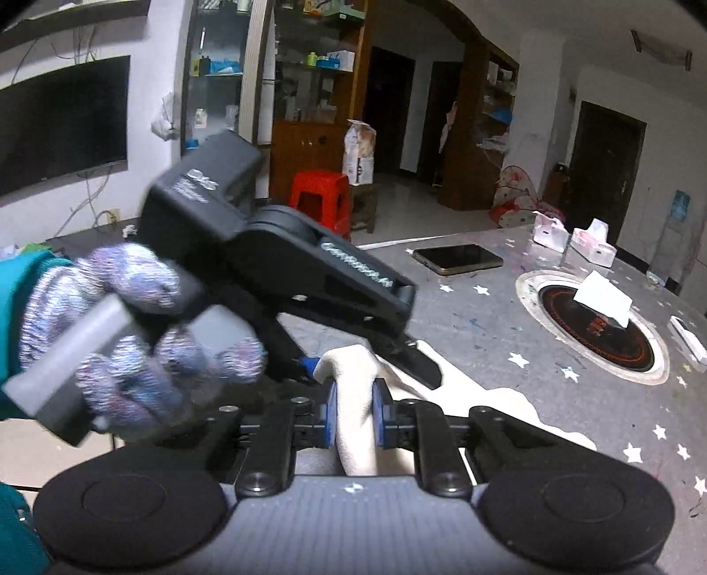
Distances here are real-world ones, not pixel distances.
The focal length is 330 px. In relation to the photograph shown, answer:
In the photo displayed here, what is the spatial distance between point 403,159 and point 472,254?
4917 mm

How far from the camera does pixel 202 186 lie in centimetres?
13.8

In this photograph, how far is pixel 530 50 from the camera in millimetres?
2809

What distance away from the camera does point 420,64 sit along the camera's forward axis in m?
4.034

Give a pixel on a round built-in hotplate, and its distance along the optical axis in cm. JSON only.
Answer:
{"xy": [597, 327], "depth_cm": 41.1}

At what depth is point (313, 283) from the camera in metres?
0.146

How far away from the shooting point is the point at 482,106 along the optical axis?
3138 millimetres

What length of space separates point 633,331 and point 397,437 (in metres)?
0.579

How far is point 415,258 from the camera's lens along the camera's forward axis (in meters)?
0.512

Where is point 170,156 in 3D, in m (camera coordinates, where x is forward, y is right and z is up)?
(1.534, -1.048, 0.858)

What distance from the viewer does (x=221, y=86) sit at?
1.273 m

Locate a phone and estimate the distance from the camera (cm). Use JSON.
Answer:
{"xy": [458, 259], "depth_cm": 51.1}

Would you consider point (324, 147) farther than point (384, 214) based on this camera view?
No

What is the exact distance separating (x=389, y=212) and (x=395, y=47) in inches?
113.90

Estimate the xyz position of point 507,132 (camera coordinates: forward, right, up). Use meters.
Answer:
(3.561, 2.045, 2.300)

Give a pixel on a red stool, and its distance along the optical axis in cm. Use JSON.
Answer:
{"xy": [321, 199], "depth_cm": 198.3}

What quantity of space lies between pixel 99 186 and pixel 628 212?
18.508ft

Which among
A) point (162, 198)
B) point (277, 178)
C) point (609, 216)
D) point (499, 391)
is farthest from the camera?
point (609, 216)

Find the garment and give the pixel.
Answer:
(495, 398)

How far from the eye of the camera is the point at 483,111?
3186 mm
